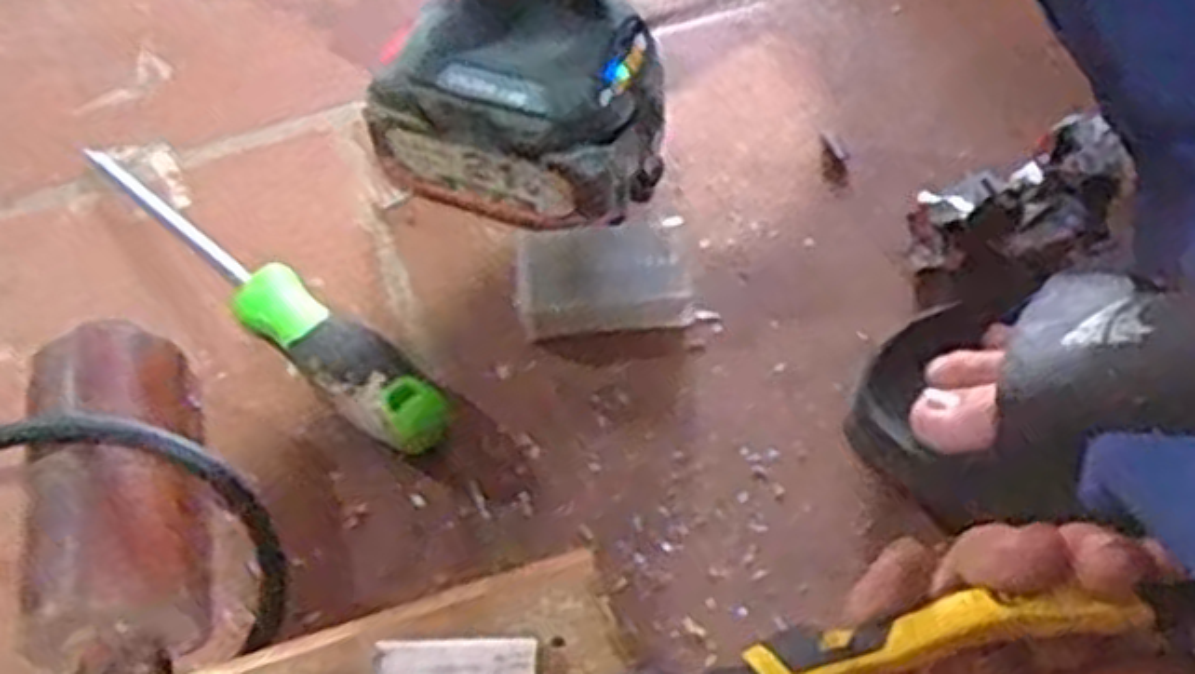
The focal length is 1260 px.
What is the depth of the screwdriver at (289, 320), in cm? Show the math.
Edge pixels: (91, 149), (429, 449)
Physical size parallel to the image plane: about 18.7 cm
Size in the image = sqrt((429 - 91)^2 + (449 - 149)^2) = 452 px
Depth = focal length * physical size / size in the image = 1260 * 18.7 / 452 = 52.1 cm
